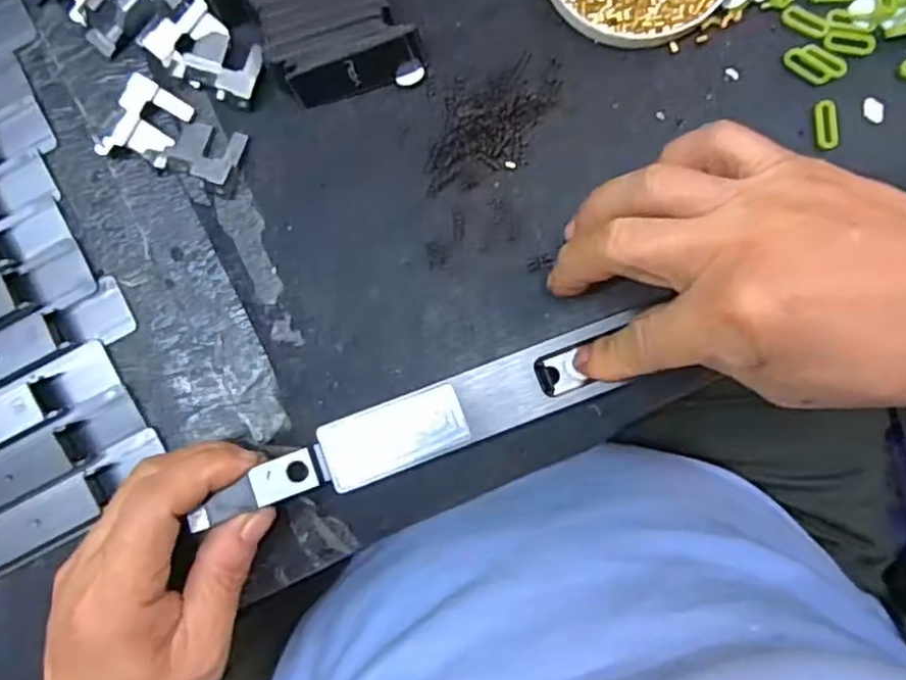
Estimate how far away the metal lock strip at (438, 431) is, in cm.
26.0
